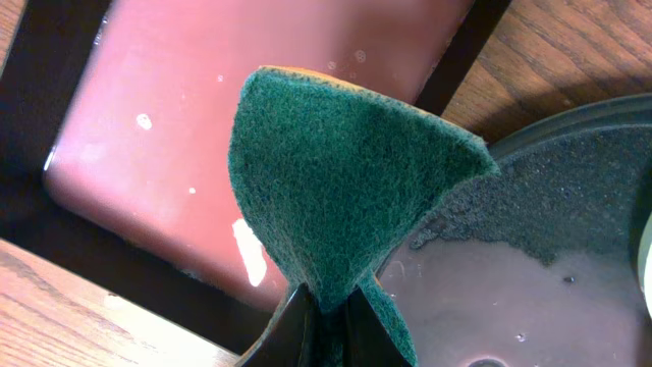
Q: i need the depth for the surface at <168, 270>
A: roughly 8.0 in
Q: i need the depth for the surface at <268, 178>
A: roughly 3.3 in
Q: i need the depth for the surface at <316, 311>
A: roughly 3.2 in
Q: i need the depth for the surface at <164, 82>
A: roughly 7.4 in
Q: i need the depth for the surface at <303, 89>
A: roughly 3.2 in
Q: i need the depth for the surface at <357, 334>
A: roughly 2.5 in
